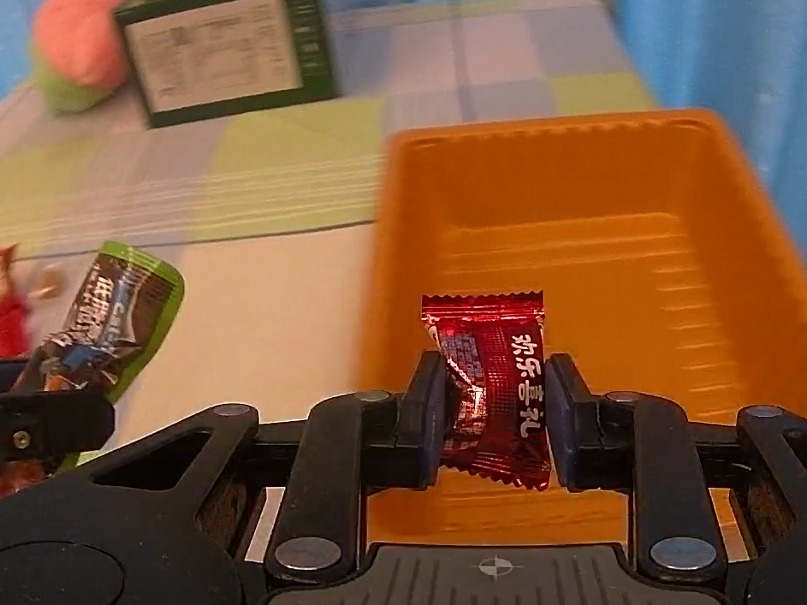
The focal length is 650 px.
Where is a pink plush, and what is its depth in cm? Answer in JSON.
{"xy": [75, 34], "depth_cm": 54.6}
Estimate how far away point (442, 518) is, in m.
0.265
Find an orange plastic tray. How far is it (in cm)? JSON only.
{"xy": [674, 281], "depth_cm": 37.6}
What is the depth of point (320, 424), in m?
0.087
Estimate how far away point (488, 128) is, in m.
0.400
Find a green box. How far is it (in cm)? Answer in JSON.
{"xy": [237, 38], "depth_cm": 52.0}
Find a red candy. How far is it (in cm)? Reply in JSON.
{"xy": [489, 340], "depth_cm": 14.7}
